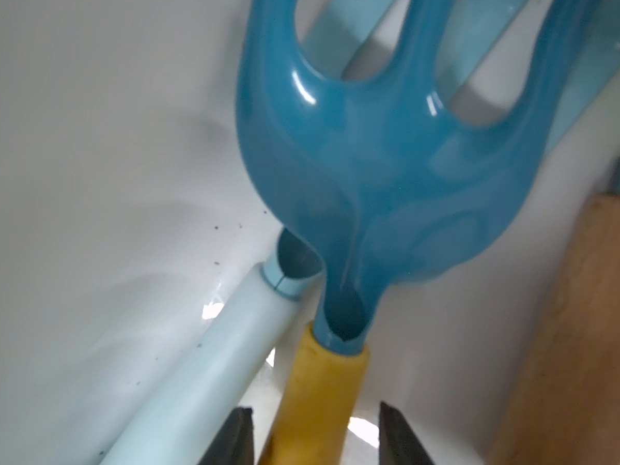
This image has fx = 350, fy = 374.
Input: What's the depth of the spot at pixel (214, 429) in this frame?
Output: 10.0 cm
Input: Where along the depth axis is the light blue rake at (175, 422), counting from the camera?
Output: 9.8 cm
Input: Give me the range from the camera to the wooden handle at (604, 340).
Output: 7.2 cm
